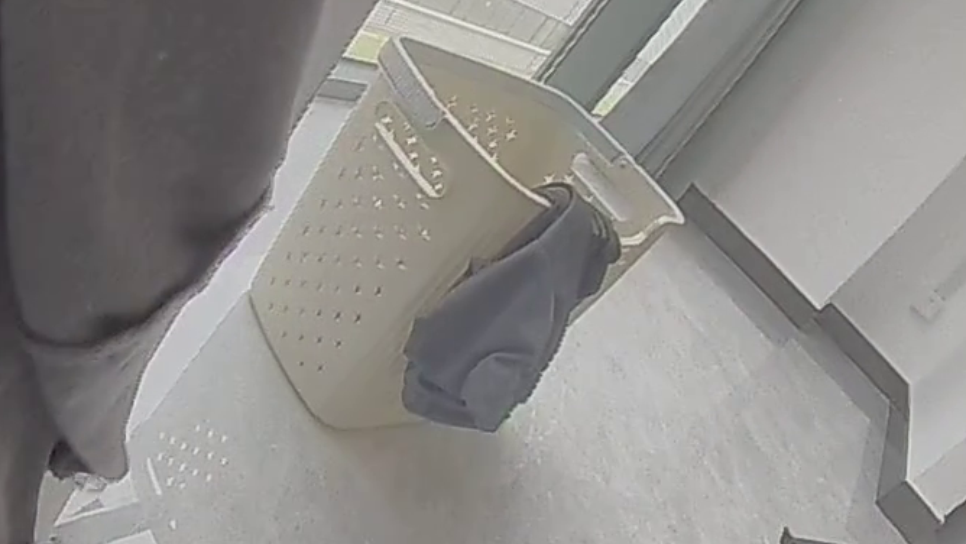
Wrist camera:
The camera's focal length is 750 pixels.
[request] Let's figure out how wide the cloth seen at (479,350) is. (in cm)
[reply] 10
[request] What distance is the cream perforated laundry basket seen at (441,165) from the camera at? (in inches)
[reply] 26
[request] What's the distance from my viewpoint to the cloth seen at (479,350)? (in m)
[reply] 0.60
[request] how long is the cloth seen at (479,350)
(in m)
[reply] 0.24
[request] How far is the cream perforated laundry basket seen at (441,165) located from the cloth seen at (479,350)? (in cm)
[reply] 16
